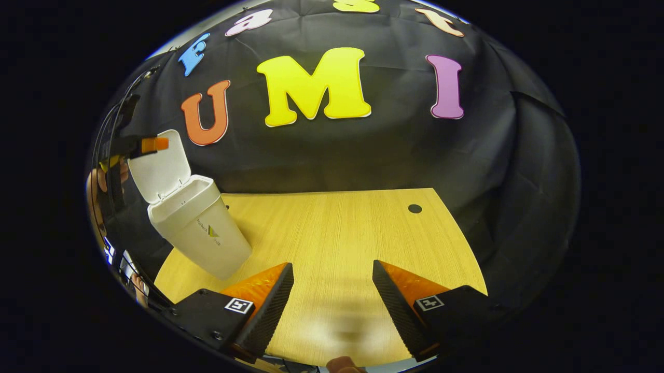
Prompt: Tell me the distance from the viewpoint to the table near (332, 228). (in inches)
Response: 21.8

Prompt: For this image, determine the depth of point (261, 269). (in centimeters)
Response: 40.7

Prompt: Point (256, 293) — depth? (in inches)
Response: 3.2

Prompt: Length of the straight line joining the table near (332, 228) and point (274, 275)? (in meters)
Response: 0.447

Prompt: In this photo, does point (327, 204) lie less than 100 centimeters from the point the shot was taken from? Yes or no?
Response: Yes.

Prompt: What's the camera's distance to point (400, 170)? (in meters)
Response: 0.638

